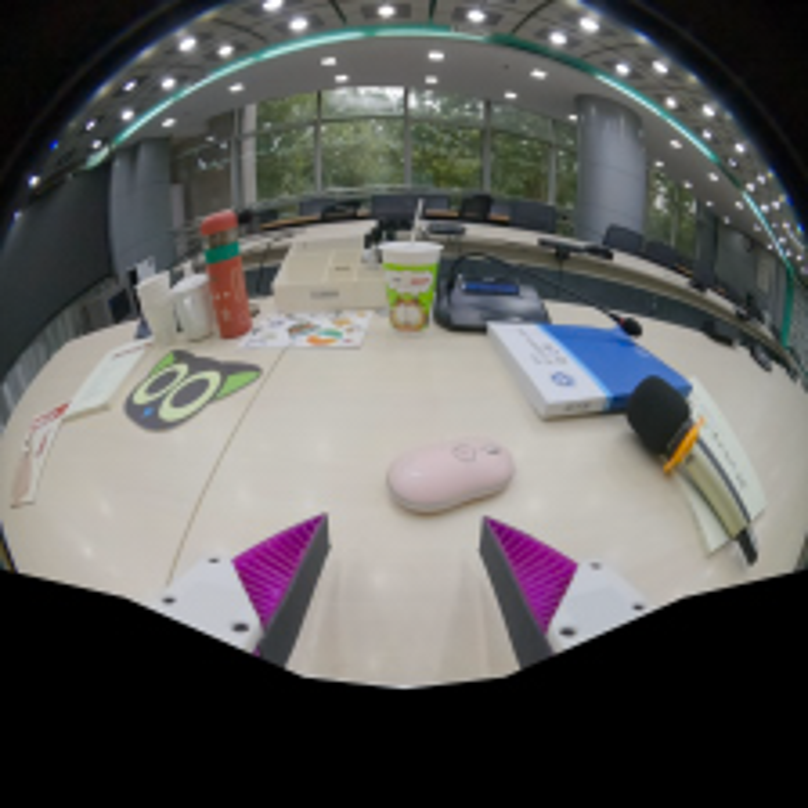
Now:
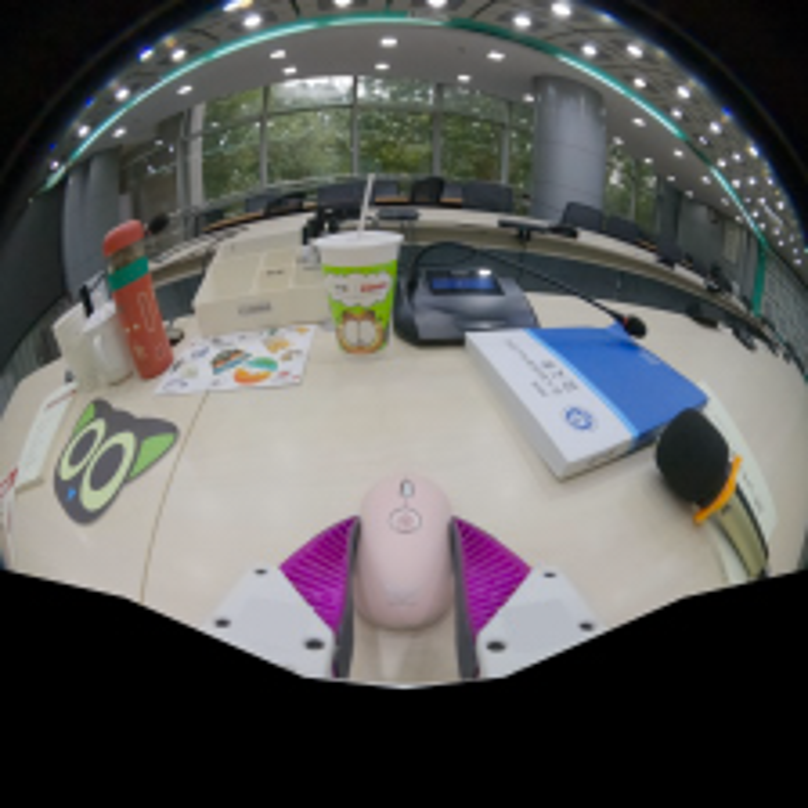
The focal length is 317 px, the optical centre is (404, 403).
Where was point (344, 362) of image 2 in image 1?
[394, 337]
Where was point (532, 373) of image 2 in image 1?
[533, 350]
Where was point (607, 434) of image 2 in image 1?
[583, 391]
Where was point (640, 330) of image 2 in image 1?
[637, 330]
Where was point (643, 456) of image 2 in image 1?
[619, 418]
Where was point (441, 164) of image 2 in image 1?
[492, 180]
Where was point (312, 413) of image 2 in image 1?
[368, 365]
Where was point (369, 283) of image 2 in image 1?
[417, 278]
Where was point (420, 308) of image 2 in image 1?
[455, 303]
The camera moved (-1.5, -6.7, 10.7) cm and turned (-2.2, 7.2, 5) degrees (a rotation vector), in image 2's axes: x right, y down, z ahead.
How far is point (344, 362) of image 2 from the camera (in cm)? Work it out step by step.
Same point in image 1: (394, 337)
Lens distortion: small
With the camera's turn undone = (394, 337) rotated by (2.2, -7.2, -5) degrees = (347, 326)
Shift in y = 326 - 362 = -36 px
Pixels from centre = 326 - 403 = -77 px
Depth = (focal length · move down - pixels from centre · move ahead) / shift = (317 · (-6.7) - (-77) · 10.7) / (-36) = (-2123.9 - (-823.9)) / (-36) = -1300 / (-36) = 36.1 cm
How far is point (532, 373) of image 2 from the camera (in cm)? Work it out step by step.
Same point in image 1: (533, 350)
Lens distortion: too large to triangulate
Depth by eye ≈ 29.9 cm
